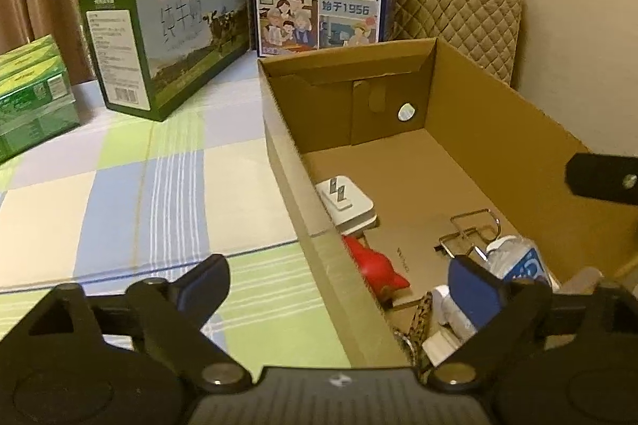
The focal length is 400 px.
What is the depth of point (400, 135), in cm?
49.4
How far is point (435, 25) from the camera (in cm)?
72.7
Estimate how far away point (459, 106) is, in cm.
42.5
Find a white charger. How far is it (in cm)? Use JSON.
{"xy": [349, 205], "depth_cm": 35.3}
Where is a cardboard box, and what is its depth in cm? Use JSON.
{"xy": [472, 148], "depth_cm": 41.7}
